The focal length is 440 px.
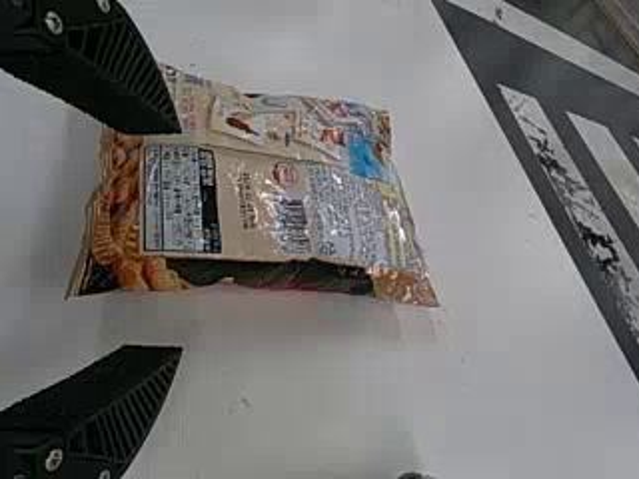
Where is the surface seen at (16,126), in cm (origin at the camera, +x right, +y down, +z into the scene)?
(-17.0, -6.4, 24.7)

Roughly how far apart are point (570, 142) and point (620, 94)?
1897mm

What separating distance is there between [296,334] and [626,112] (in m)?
4.596

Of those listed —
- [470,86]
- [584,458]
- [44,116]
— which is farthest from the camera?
[470,86]

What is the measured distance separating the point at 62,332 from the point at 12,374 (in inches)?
0.98

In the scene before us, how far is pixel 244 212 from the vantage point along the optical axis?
22.6cm

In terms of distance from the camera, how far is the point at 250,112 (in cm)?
26.6

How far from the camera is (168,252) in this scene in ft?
0.668

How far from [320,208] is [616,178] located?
127.09 inches

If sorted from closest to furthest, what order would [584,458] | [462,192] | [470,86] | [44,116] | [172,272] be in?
1. [172,272]
2. [44,116]
3. [584,458]
4. [462,192]
5. [470,86]

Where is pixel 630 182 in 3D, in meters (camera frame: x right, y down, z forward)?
(2.124, -0.390, 2.878)

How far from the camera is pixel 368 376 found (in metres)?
0.267

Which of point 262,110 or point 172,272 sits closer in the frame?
point 172,272

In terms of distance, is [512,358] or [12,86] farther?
[512,358]

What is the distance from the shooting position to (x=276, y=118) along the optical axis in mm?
272

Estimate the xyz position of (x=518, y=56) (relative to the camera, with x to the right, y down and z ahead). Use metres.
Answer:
(1.468, -1.351, 3.134)

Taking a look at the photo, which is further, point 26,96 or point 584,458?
point 584,458

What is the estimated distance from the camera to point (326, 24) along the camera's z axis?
1.544ft

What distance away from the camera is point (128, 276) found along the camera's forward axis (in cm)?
20.4

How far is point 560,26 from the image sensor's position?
423.4cm

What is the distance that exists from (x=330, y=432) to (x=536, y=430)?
0.168 meters

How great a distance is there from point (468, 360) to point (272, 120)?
216 millimetres

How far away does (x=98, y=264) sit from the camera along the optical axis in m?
0.205
